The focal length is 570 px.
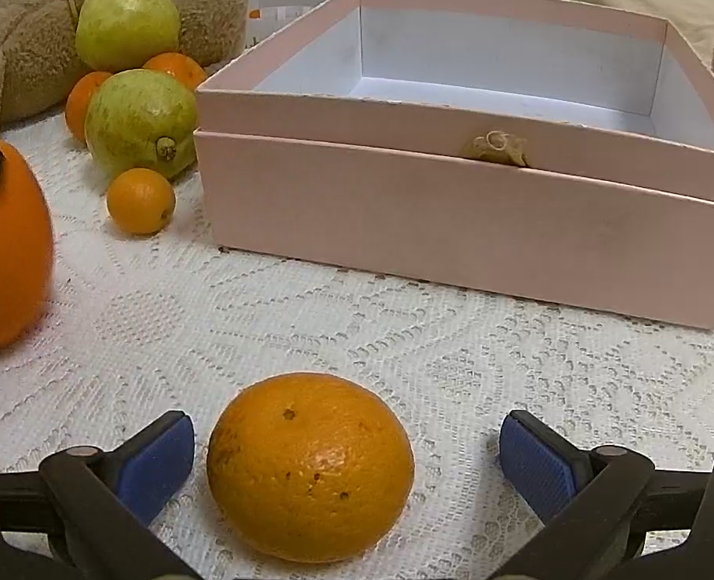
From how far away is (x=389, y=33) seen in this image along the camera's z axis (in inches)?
13.24

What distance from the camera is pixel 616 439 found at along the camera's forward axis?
0.154 meters

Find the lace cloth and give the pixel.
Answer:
(494, 366)

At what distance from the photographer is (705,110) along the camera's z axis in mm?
213

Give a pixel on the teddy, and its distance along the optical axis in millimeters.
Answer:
[28, 25], 298 millimeters

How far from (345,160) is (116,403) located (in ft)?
0.351

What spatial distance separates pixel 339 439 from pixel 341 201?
9.9cm

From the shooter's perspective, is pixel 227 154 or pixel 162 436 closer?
pixel 162 436

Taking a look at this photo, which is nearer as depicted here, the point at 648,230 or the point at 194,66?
the point at 648,230

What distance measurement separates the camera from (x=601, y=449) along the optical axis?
99 mm

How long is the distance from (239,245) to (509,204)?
105 mm

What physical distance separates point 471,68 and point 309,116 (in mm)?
195

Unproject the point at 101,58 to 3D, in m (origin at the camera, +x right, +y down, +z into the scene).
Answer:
(-0.146, -0.132, 0.290)

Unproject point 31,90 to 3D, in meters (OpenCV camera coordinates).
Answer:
(-0.215, -0.132, 0.324)

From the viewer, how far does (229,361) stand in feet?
0.597

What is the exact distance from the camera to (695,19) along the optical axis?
0.469 metres

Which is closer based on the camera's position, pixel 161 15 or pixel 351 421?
pixel 351 421

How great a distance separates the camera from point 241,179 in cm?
20.2

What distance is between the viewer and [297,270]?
217mm
